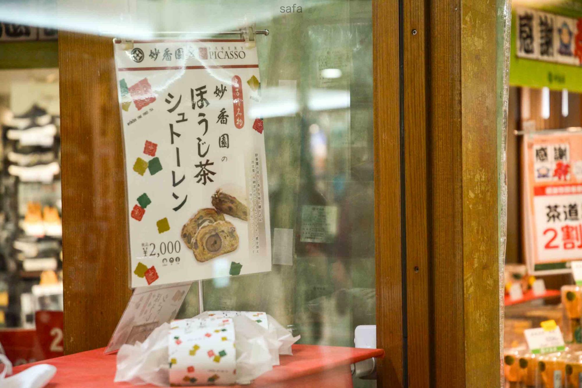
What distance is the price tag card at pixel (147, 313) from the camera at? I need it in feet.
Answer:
4.6 ft.
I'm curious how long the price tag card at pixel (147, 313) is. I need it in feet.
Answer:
0.6 ft.
